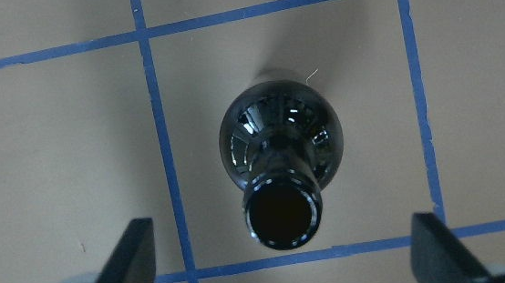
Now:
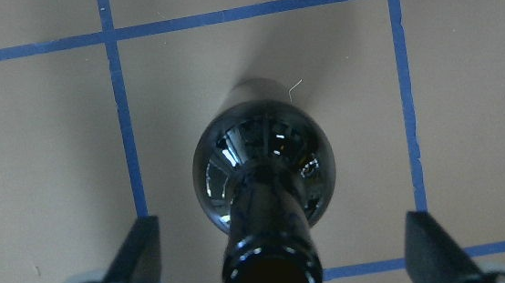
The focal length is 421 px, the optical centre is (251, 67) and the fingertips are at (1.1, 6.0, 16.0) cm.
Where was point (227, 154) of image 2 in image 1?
[247, 126]
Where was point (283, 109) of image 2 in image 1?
[297, 88]
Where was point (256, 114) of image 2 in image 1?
[272, 92]
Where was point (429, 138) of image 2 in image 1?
[440, 121]
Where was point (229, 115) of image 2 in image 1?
[248, 94]
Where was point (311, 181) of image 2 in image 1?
[320, 150]
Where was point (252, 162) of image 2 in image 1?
[268, 129]
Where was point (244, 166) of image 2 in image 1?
[261, 132]
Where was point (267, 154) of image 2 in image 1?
[282, 122]
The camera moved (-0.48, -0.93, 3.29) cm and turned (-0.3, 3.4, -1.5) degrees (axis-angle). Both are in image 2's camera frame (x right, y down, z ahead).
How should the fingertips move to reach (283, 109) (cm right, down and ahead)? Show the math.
Match in image 1: (297, 88)
Lens distortion: small
Without the rotation = (297, 88) rotated by (0.3, -3.4, 1.5) degrees = (271, 87)
Disparity in y = 87 − 109 = -22 px
Pixels from centre = 87 − 67 = 20 px
Depth = (focal length × move down − pixels from centre × move ahead) / disparity = (421 × (-0.93) − 20 × 3.29) / (-22) = (-391.53 − 65.8) / (-22) = -457.33 / (-22) = 20.8 cm
Right of the camera = (x − centre x) × depth / focal length = (283 − 251) × 20.8 / 421 = 1.6 cm
Down from the camera = (y − centre y) × depth / focal length = (109 − 67) × 20.8 / 421 = 2.1 cm
From the fingertips = (right, down, depth) − fingertips = (1.6, 2.1, 20.8) − (1.1, 6.0, 16.0) = (0.5, -3.9, 4.8) cm
Between the fingers? no
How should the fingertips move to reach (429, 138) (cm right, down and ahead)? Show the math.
Match in image 1: (440, 121)
Lens distortion: small
Without the rotation = (440, 121) rotated by (0.3, -3.4, 1.5) degrees = (409, 122)
Disparity in x = 409 − 429 = -20 px
Pixels from centre = 409 − 251 = 158 px
Depth = (focal length × move right − pixels from centre × move ahead) / disparity = (421 × (-0.48) − 158 × 3.29) / (-20) = (-202.08 − 519.82) / (-20) = -721.9 / (-20) = 36.1 cm
Right of the camera = (x − centre x) × depth / focal length = (429 − 251) × 36.1 / 421 = 15.3 cm
Down from the camera = (y − centre y) × depth / focal length = (138 − 67) × 36.1 / 421 = 6.1 cm
From the fingertips = (right, down, depth) − fingertips = (15.3, 6.1, 36.1) − (1.1, 6.0, 16.0) = (14.2, 0.1, 20.1) cm
Between the fingers? no
